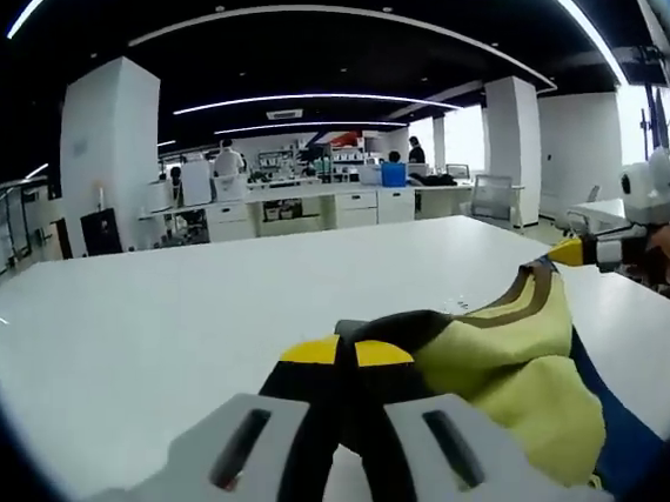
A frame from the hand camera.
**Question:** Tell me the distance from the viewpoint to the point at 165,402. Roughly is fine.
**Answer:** about 0.2 metres

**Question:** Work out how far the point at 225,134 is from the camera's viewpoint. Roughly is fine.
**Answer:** about 5.0 metres

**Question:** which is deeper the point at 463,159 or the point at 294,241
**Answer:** the point at 463,159

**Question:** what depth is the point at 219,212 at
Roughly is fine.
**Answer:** about 1.9 metres

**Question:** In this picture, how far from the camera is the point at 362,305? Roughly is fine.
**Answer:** about 0.4 metres

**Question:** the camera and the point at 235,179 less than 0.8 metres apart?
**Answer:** nope

